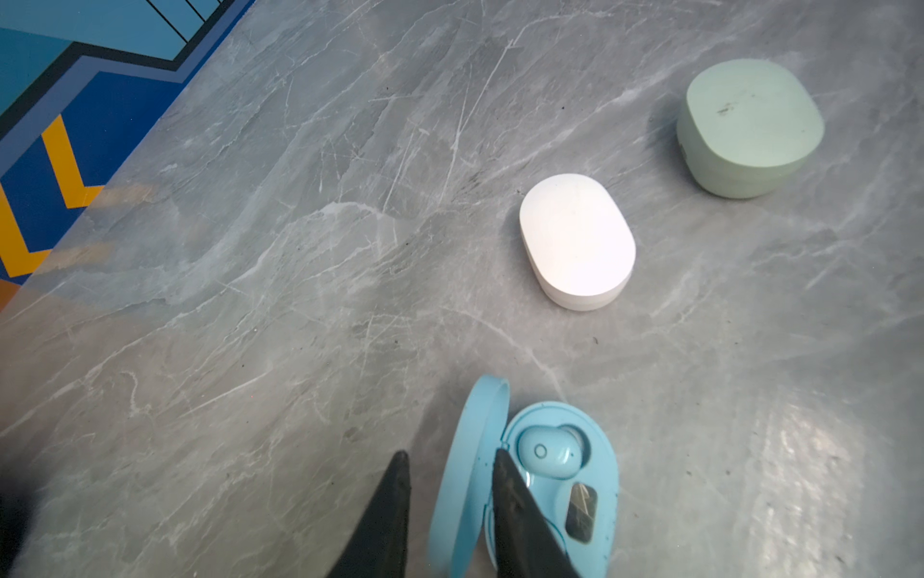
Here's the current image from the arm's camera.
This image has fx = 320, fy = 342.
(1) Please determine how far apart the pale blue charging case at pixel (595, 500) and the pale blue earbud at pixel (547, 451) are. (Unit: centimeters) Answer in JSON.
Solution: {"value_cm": 1.9}
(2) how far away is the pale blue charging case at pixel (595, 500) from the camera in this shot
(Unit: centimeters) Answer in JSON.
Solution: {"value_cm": 10.5}
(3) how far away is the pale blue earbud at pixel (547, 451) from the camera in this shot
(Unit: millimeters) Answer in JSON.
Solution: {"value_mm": 112}
